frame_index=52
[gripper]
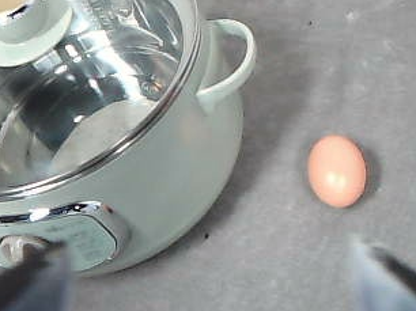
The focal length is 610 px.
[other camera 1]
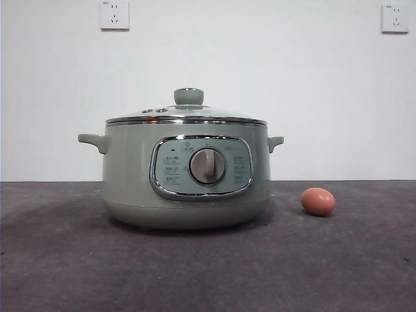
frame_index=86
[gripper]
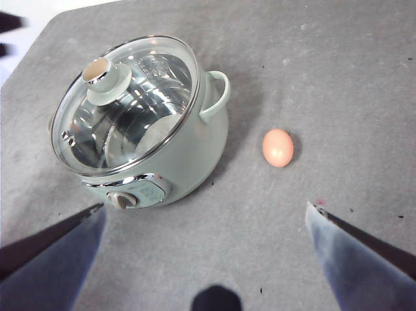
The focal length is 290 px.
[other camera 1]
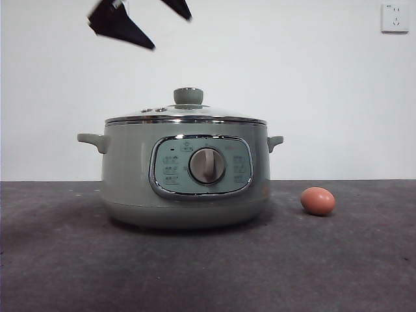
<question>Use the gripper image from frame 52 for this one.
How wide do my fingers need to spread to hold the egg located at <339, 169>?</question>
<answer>around 4.5cm</answer>
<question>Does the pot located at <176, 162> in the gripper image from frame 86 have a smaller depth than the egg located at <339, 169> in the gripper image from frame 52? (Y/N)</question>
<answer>Y</answer>
